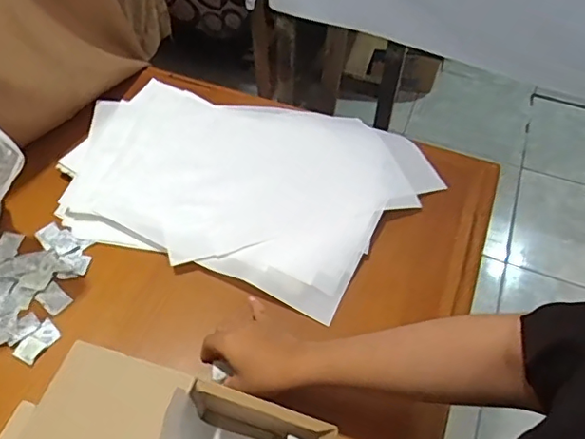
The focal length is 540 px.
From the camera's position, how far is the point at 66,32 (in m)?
0.742

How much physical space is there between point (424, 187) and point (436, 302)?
158 millimetres

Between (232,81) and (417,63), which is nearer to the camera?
(417,63)

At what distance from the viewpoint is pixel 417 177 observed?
0.767 meters

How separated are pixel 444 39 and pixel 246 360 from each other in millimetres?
726

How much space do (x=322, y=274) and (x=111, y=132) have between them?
1.289ft

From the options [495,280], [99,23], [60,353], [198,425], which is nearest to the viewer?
[198,425]

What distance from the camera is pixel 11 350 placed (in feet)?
2.000

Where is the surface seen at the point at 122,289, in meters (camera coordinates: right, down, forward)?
(-0.211, 0.087, 0.667)

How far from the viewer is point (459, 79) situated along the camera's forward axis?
1.807 metres

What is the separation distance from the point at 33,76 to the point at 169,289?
0.326m

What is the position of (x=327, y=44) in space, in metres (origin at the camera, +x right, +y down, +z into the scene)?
(0.101, -0.517, 1.597)

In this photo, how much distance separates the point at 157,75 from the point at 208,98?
114mm

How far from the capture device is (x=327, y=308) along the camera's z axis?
0.655 metres

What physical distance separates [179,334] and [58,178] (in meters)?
0.295

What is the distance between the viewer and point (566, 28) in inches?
30.48

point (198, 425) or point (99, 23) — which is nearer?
point (198, 425)

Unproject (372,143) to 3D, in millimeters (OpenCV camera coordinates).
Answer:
(116, -111, 793)

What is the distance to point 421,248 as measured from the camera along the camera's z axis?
0.714 meters

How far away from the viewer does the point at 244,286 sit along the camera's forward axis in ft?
2.129

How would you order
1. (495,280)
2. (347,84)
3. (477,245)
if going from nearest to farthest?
(477,245) < (495,280) < (347,84)

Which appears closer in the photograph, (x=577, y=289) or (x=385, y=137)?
(x=385, y=137)

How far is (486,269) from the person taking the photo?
153.6 centimetres
